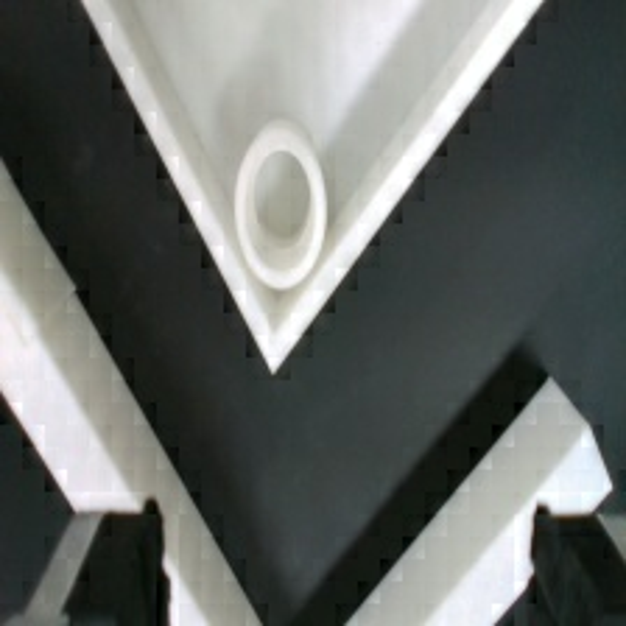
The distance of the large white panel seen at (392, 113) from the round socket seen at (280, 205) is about 0.049 m.
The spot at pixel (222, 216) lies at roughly 0.158 m from the camera.
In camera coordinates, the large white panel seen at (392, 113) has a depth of 0.177 m.
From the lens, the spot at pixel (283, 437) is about 0.199 m away.
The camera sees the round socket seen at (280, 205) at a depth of 0.178 m.
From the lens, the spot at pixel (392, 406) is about 0.199 m away.
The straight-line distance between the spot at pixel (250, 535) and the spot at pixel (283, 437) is 0.032 m.
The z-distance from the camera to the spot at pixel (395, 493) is 0.206 m.
